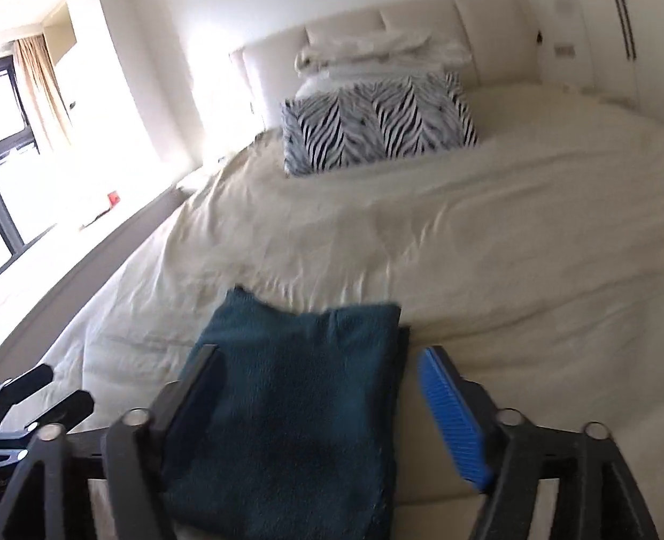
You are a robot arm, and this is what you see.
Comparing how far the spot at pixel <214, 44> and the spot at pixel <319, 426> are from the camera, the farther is the spot at pixel <214, 44>.
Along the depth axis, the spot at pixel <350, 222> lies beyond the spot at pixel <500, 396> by 36.4 cm.
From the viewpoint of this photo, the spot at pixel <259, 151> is 161.4 cm away.
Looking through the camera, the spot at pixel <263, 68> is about 174.6 cm away.
